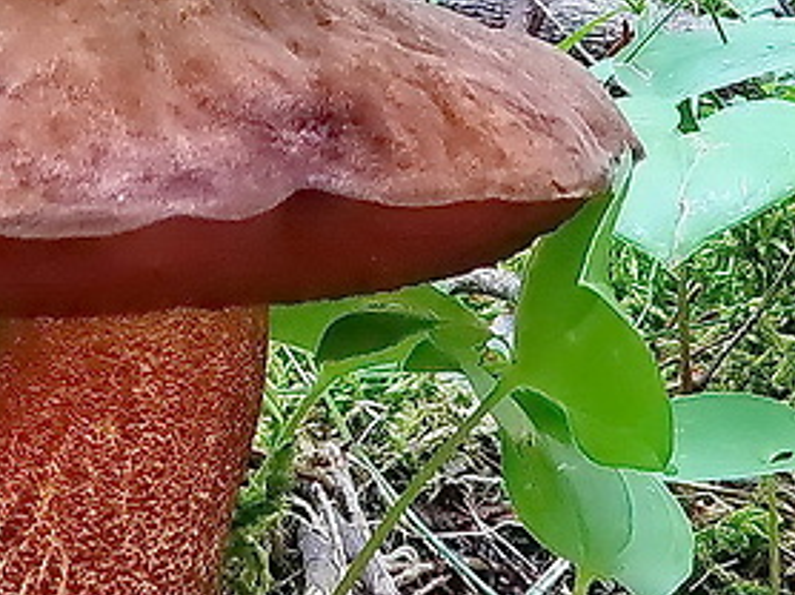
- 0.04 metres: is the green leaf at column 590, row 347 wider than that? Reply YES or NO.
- NO.
